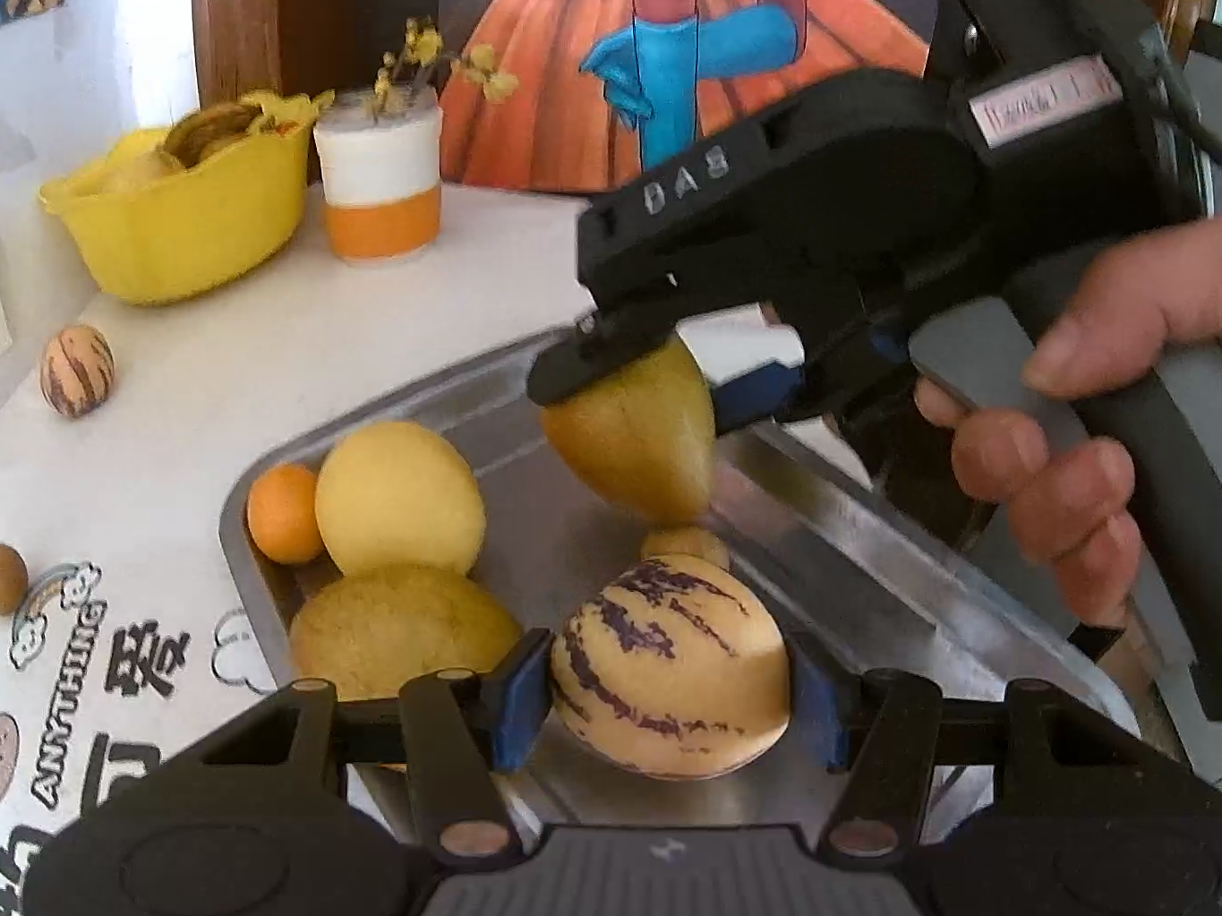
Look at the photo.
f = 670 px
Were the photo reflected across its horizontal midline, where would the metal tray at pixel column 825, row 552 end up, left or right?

right

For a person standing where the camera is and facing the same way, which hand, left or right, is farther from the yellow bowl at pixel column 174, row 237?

right

